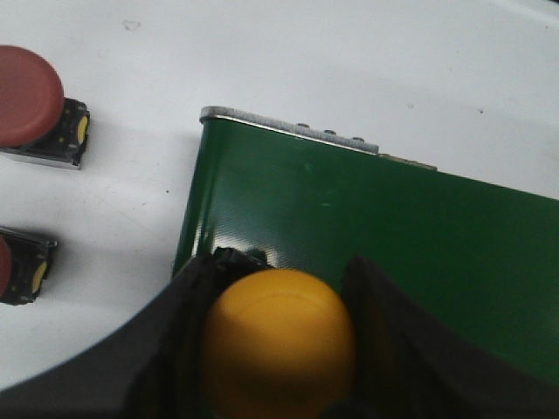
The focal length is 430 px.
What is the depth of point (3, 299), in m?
0.183
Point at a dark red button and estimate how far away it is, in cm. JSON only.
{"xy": [31, 93], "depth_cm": 16.1}
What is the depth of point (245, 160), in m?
0.183
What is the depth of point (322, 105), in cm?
27.3
